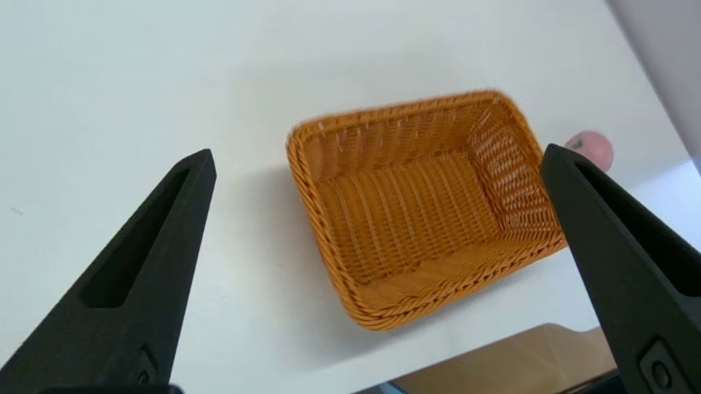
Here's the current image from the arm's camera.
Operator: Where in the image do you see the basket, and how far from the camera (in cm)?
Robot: 387,112, 46 cm
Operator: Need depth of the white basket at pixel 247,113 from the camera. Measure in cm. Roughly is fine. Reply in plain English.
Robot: This photo doesn't show any white basket.
